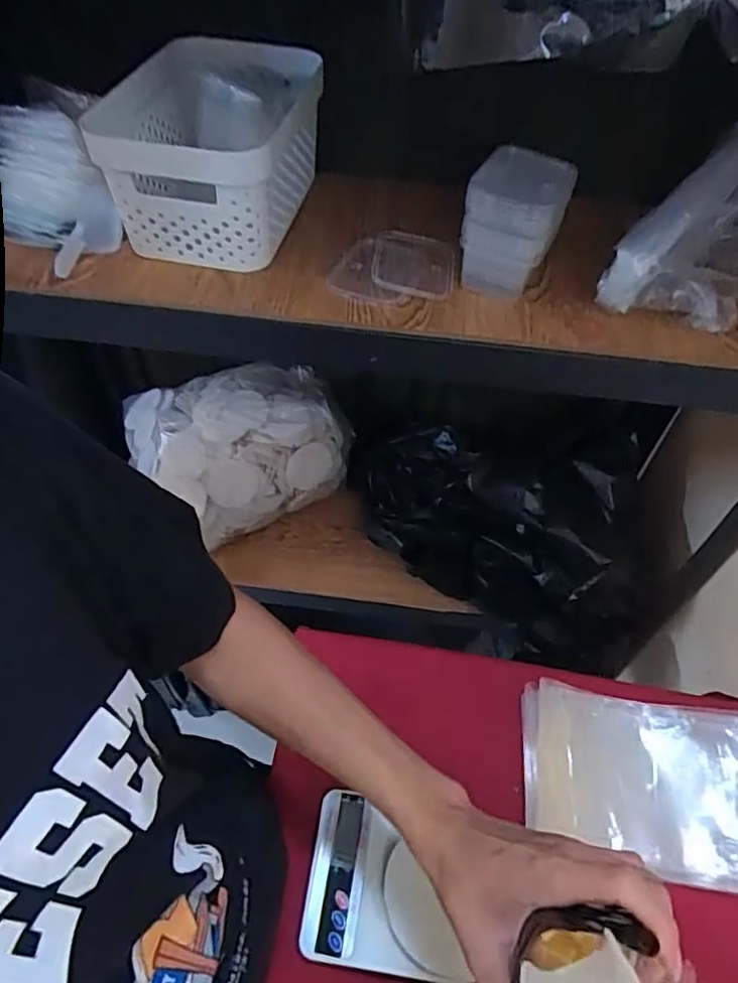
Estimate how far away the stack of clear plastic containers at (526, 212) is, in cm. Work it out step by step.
Endpoints: (532, 150), (483, 292)
Real size ≈ 14.7 cm
Apparent size = √((532 − 483)² + (292 − 150)²) = 150 px
Focal length ≈ 600 px
Depth = focal length × real size ÷ apparent size = 600 × 14.7 ÷ 150 = 58.8 cm
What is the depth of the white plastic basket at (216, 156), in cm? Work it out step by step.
Endpoints: (79, 128), (317, 128)
Real size ≈ 24.6 cm
Apparent size = 317 − 79 = 238 px
Depth = focal length × real size ÷ apparent size = 600 × 24.6 ÷ 238 = 62.0 cm
